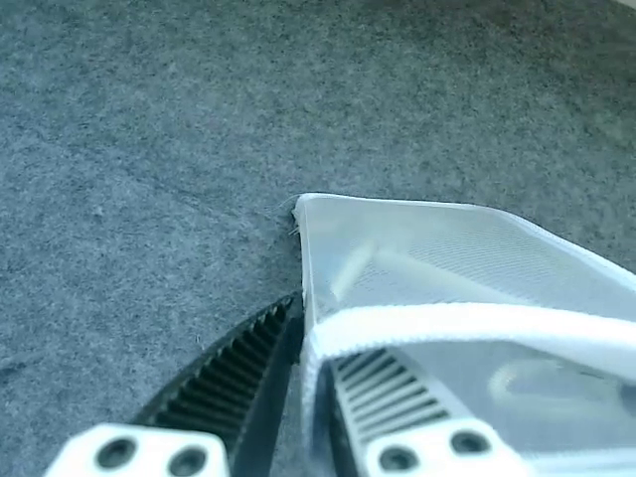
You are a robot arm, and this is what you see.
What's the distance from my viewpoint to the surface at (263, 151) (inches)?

12.0 inches

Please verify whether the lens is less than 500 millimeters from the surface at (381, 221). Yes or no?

yes

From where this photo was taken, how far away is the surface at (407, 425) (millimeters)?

84 millimeters

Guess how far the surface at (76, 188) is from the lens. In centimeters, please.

28.4 centimeters

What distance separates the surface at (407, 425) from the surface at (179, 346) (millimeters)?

209 millimeters

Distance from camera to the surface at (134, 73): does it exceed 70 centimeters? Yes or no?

no

